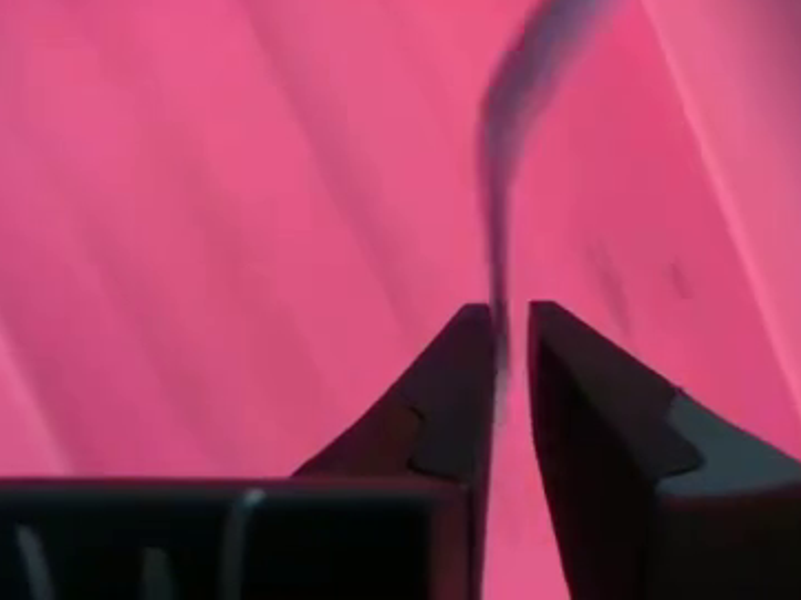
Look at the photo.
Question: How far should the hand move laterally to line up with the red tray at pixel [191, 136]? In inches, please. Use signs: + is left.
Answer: 2.6

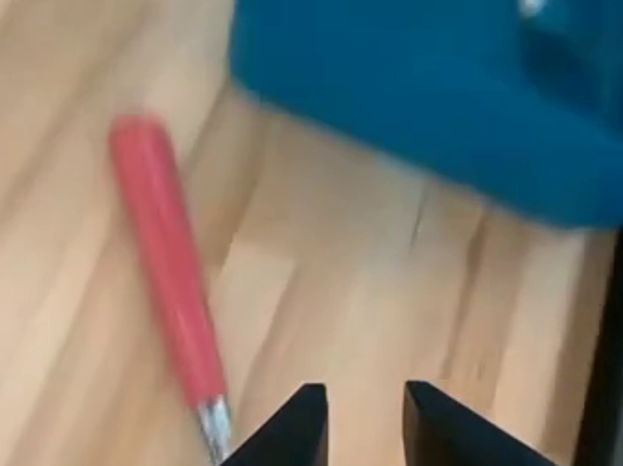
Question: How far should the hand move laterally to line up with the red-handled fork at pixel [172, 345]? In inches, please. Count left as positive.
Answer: 2.1

